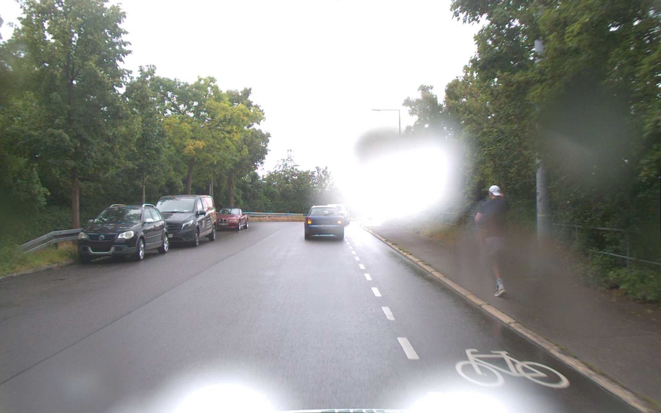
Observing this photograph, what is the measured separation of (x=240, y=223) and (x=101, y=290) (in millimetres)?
22332

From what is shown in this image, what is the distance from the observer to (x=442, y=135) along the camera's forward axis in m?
21.9

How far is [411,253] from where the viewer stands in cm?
1673

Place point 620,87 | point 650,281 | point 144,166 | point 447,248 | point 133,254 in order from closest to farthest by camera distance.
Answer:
point 620,87 → point 650,281 → point 133,254 → point 447,248 → point 144,166

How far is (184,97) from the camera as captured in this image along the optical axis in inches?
1264

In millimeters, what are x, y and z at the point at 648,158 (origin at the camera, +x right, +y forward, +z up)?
(4240, 7541, 580)

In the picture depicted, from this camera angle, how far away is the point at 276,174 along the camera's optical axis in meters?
61.3

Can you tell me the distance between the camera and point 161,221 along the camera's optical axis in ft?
58.0

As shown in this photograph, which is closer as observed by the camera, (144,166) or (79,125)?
(79,125)

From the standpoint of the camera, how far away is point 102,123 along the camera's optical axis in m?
16.4

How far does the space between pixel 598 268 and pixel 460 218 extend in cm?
1194

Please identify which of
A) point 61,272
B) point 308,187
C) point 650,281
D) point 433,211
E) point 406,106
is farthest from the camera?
point 308,187

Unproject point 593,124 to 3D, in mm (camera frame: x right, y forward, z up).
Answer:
(4406, 9515, 1291)

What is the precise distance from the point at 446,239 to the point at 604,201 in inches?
455

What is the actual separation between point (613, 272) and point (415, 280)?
3920 millimetres

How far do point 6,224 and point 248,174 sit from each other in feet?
108

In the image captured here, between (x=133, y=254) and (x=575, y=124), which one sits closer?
(x=575, y=124)

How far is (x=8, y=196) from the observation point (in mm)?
19921

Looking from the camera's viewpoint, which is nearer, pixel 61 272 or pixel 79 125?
pixel 61 272

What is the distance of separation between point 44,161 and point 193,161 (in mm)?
15354

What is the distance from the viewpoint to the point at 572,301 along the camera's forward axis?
28.9 ft

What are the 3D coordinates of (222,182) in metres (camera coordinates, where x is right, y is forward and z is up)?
(-9.59, 46.83, 1.64)

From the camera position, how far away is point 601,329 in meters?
6.83
